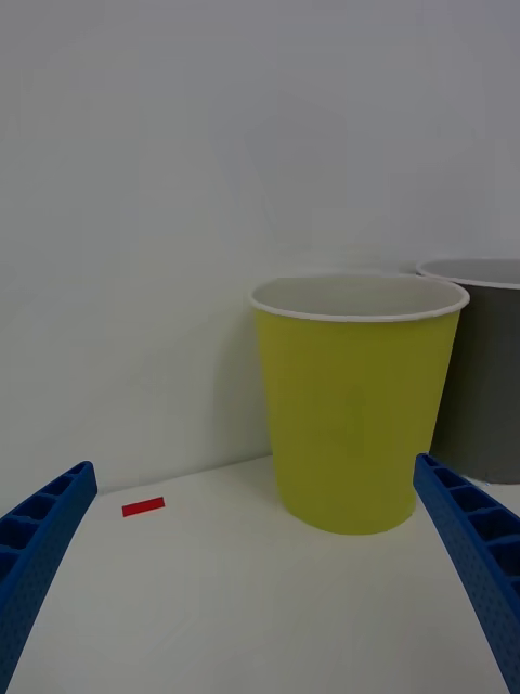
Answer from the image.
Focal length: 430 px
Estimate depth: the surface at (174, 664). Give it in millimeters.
309 millimeters
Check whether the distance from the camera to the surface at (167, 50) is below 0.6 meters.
yes
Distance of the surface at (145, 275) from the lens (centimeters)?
44.4 centimeters
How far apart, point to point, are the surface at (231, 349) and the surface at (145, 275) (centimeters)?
12.8 centimeters
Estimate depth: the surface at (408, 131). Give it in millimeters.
499 millimeters
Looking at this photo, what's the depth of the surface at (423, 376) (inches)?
14.0 inches
